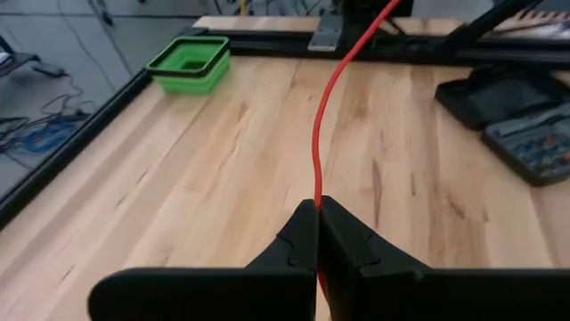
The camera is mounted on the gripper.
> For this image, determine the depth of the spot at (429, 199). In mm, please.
315 millimetres
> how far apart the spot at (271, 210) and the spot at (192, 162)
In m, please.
0.140 metres
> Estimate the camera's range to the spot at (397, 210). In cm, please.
31.0 centimetres
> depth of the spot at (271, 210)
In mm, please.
328 millimetres
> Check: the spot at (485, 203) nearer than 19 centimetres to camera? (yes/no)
no
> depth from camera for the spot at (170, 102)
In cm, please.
49.8 centimetres
